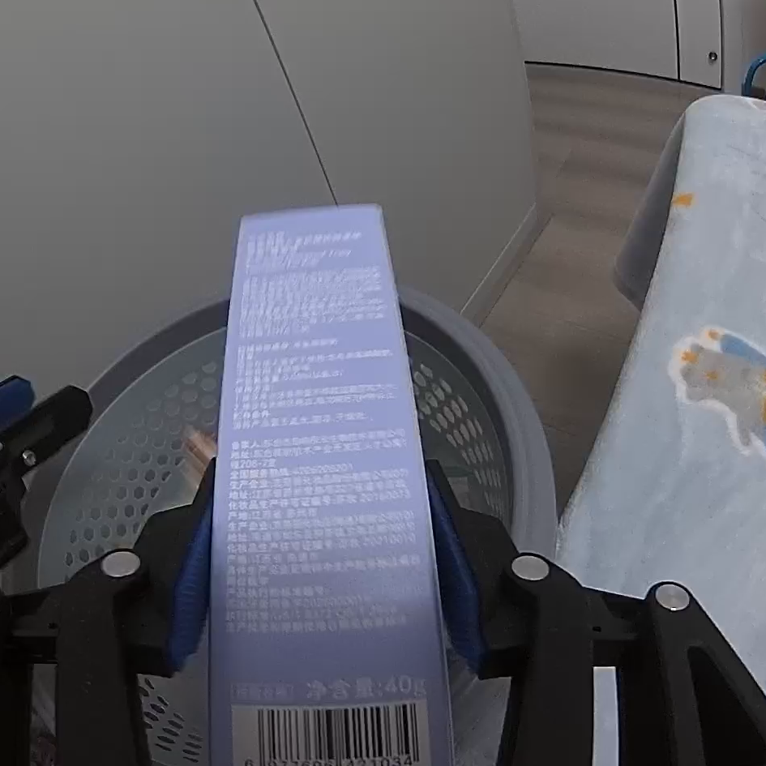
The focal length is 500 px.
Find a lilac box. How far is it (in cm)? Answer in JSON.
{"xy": [329, 686], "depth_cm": 7.1}
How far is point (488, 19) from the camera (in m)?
0.599
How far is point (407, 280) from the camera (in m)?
0.637
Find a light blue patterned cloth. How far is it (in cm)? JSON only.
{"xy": [729, 455], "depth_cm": 14.5}
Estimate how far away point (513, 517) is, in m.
0.148
